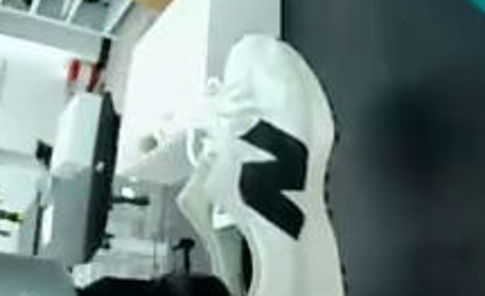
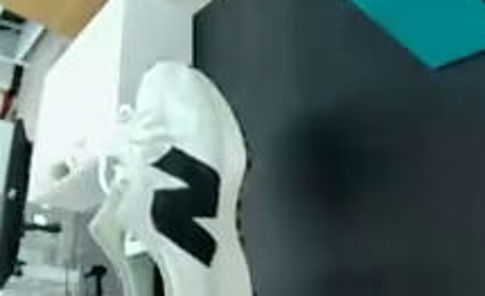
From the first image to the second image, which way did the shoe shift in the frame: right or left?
Left
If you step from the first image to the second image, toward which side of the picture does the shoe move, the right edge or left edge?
Left edge
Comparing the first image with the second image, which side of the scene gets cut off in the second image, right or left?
Left
